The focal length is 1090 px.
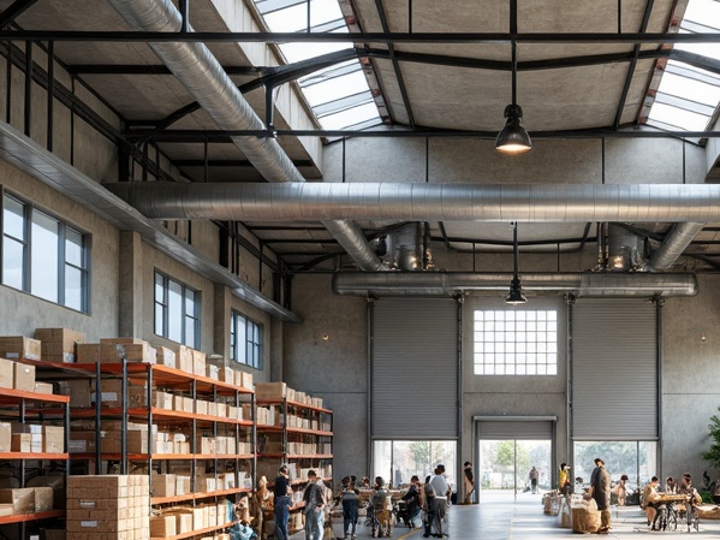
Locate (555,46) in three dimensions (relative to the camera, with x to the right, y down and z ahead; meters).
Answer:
(3.76, -4.28, 20.77)

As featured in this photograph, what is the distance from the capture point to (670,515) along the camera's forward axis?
28307 millimetres

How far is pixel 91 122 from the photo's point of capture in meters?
22.3

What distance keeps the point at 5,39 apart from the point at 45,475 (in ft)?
22.8

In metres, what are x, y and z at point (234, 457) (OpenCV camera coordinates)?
(-2.84, 4.33, 25.43)

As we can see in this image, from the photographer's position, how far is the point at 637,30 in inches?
773

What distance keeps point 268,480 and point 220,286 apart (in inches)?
224

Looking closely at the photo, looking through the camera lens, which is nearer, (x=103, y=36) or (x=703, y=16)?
(x=103, y=36)

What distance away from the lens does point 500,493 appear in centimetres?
4634

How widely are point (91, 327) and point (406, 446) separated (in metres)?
20.3

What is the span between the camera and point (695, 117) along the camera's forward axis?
24779 millimetres

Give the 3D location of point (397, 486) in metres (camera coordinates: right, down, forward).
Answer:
(1.29, 7.42, 37.10)

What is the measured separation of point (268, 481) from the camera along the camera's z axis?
3047 centimetres

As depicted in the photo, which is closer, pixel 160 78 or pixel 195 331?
pixel 160 78

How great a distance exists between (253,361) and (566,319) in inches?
464

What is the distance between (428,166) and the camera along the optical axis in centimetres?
2721

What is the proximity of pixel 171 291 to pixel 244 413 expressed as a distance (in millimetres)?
3786

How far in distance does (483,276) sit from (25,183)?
19094 mm

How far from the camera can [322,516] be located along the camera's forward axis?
954 inches

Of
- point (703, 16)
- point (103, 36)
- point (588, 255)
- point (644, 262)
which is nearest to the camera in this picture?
point (103, 36)

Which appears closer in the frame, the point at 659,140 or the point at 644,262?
the point at 659,140

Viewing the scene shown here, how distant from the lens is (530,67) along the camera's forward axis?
71.6ft

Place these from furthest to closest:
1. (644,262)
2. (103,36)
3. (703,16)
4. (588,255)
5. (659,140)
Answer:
(588,255) > (644,262) > (659,140) > (703,16) > (103,36)
